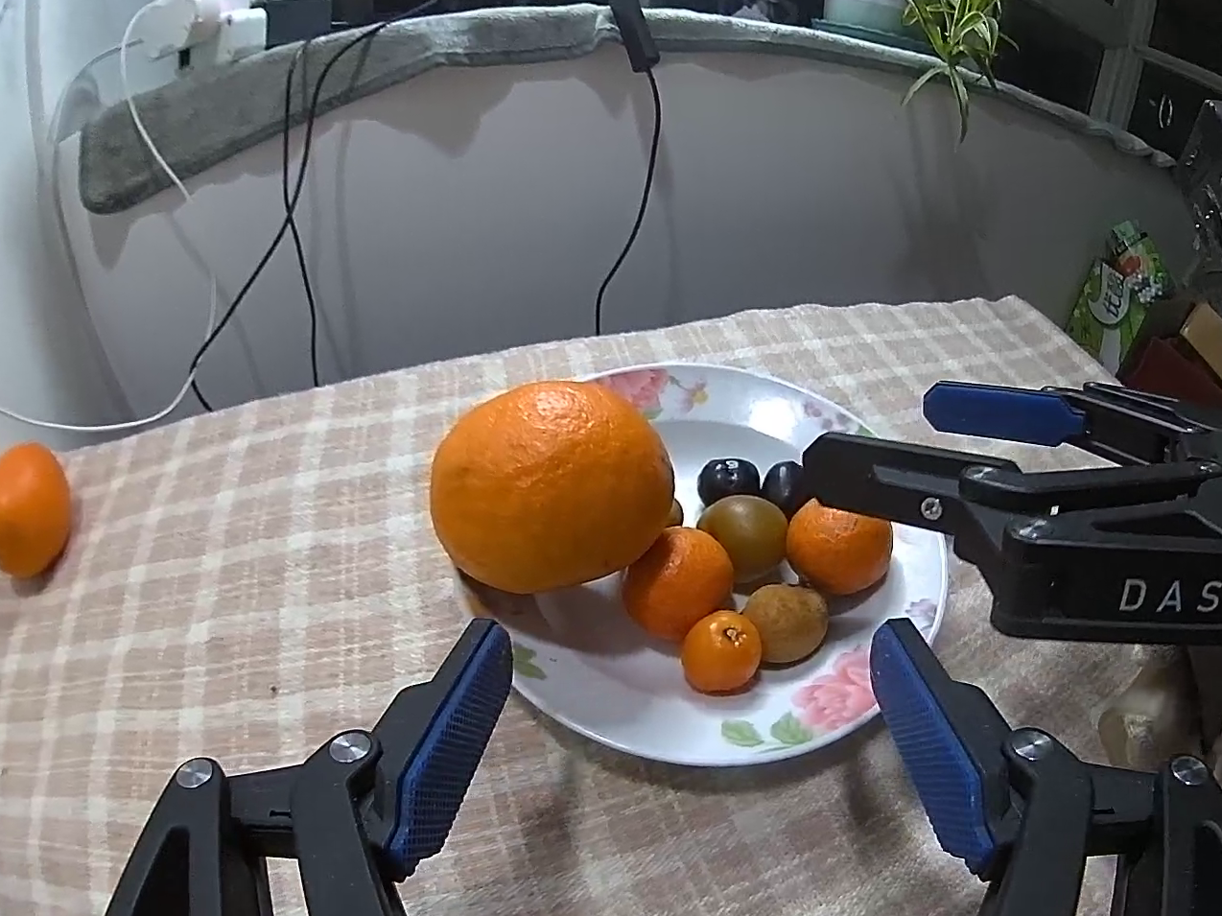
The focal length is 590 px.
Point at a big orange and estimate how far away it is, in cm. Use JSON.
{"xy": [551, 487], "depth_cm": 14.3}
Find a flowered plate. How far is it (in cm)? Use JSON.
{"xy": [781, 411], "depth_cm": 26.6}
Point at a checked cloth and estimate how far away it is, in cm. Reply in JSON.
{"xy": [224, 554], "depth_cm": 20.2}
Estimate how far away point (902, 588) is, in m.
0.201
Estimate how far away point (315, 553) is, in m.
0.212
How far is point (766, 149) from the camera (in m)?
0.455
